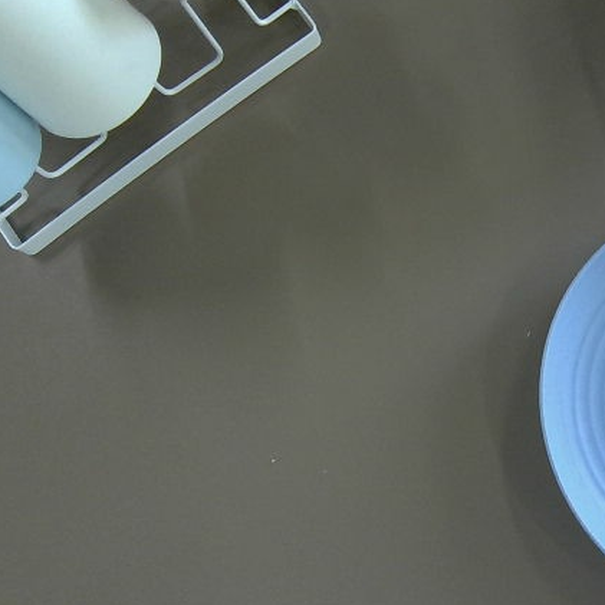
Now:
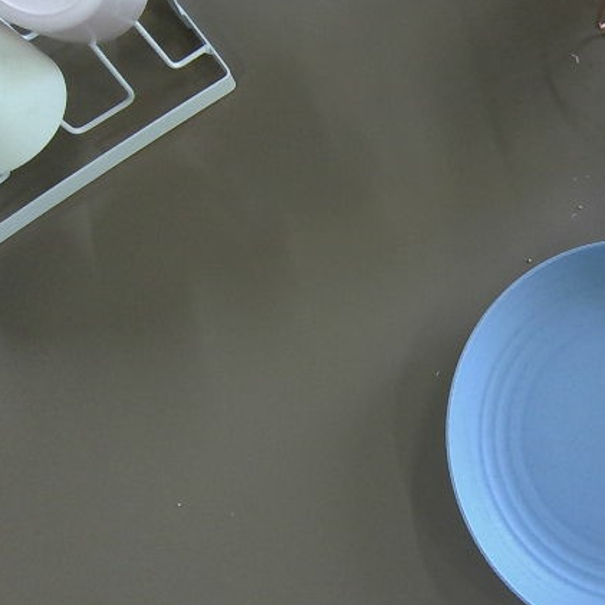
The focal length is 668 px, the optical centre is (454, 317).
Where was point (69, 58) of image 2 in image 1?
[163, 17]
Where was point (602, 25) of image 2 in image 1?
out of view
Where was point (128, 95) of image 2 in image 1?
[217, 54]
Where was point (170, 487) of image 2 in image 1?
[265, 444]
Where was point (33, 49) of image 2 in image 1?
[130, 8]
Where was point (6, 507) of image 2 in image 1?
[112, 460]
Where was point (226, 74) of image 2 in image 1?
[312, 29]
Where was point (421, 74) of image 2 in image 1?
[510, 21]
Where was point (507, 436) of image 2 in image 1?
[602, 399]
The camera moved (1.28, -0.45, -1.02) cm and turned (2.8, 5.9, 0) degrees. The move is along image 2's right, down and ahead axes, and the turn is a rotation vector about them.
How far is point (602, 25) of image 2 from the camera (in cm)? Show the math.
In image 1: out of view, so can't triangulate
Depth by eye ≈ 45.5 cm
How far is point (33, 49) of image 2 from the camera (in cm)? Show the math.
In image 1: (130, 8)
Lens distortion: small
Without the rotation = (130, 8) rotated by (-2.8, -5.9, 0) degrees = (49, 30)
Disparity in y = 30 − 49 = -19 px
Pixels from centre = 30 − 317 = -287 px
Depth = (focal length × move down − pixels from centre × move ahead) ÷ disparity = (668 × (-0.45) − (-287) × (-1.02)) ÷ (-19) = (-300.6 − 292.74) ÷ (-19) = -593.34 ÷ (-19) = 31.2 cm
